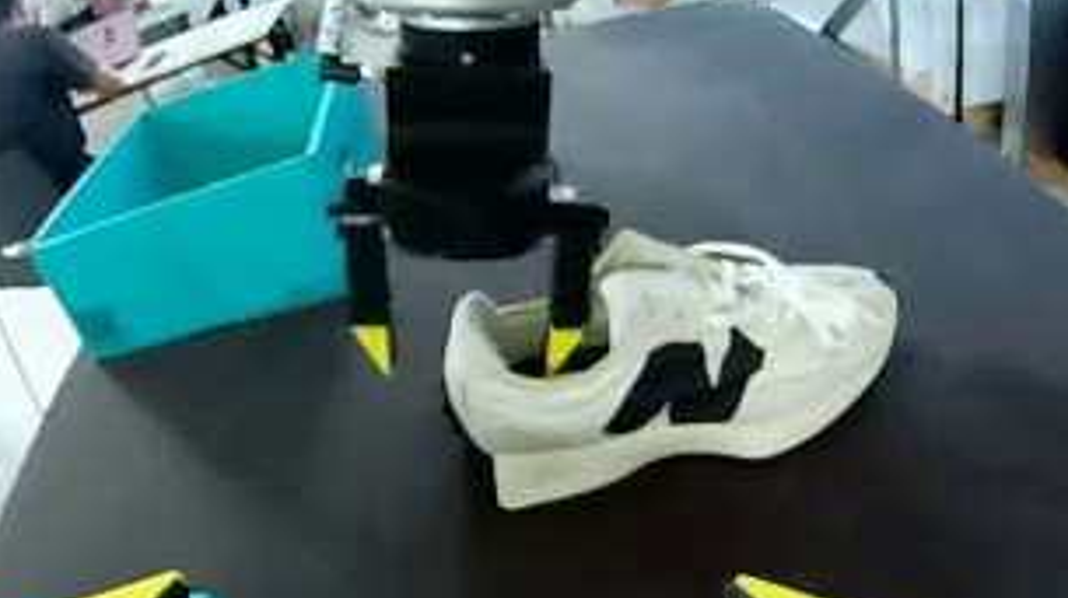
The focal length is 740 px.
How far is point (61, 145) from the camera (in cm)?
176.6
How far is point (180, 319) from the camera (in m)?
0.670
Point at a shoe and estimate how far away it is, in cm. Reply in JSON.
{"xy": [730, 351], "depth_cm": 39.2}
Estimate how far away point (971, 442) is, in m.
0.366
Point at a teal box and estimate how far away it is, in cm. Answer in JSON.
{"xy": [201, 229], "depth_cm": 61.4}
